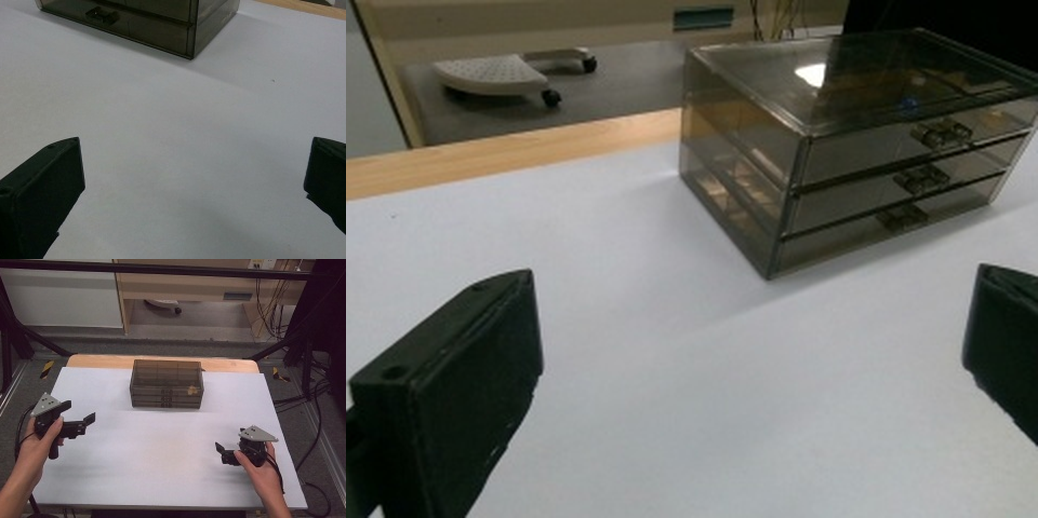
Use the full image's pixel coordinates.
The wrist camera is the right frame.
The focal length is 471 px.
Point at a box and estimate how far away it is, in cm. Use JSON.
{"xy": [861, 139], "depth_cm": 25.9}
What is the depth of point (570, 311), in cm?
27.4
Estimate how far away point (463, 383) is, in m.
0.07
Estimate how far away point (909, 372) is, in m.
0.26
